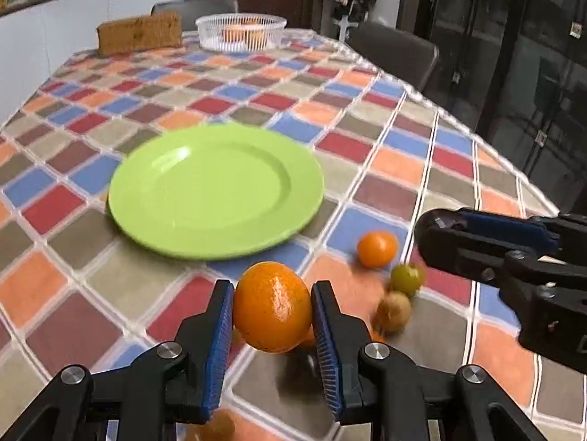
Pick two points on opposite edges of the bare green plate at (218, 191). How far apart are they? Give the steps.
Real size ≈ 21.5 cm
Opposite edges: (107, 196), (325, 186)
Size in the image = √((325 - 107)² + (196 - 186)²) = 218 px
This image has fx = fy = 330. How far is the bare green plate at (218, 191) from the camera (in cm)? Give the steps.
Distance = focal length · real size / size in the image = 330 · 21.5 / 218 = 32.5 cm
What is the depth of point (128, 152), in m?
0.39
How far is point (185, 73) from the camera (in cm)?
64.6
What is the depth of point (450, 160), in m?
0.43
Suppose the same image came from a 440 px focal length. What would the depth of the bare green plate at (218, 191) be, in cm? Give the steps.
Distance = focal length · real size / size in the image = 440 · 21.5 / 218 = 43.4 cm
